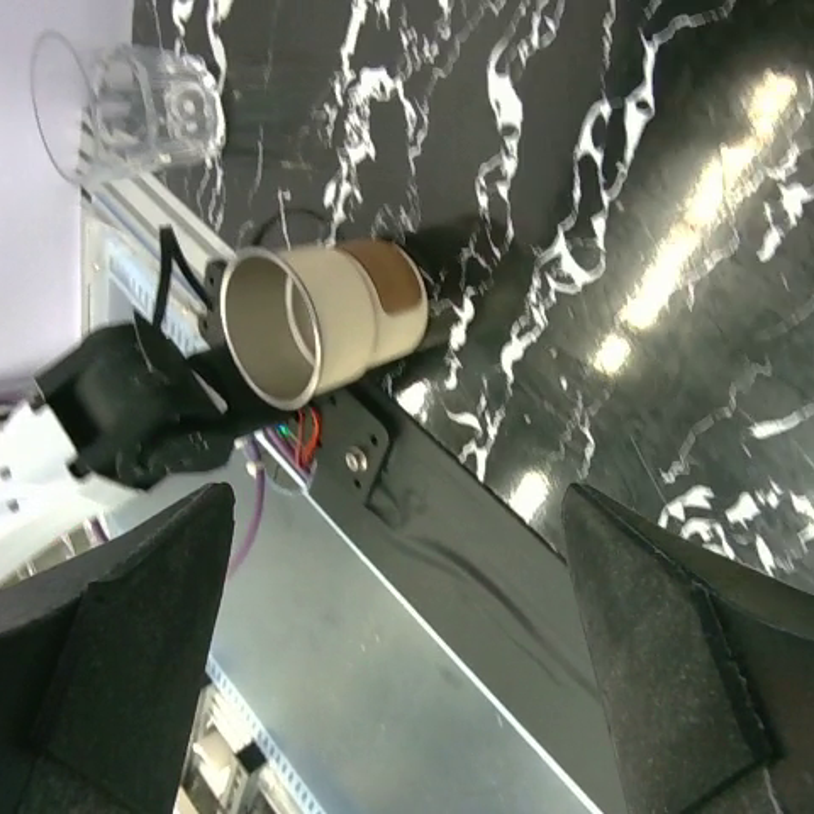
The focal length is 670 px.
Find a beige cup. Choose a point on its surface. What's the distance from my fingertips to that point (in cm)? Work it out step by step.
Where the fingertips would meet: pixel (395, 501), depth ≈ 14.9 cm
Beige cup: pixel (316, 314), depth ≈ 30.0 cm
Ahead = object depth − fingertip depth = 30.0 − 14.9 = 15.1 cm
Right of the fingertips ≈ -3.8 cm
Down from the fingertips ≈ -6.4 cm
Straight-line distance = √(ahead² + right² + down²) = √(15.1² + (-3.8)² + (-6.4)²) = 16.8 cm
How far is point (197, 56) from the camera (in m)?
0.43
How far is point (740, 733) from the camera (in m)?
0.07
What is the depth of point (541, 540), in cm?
35.0
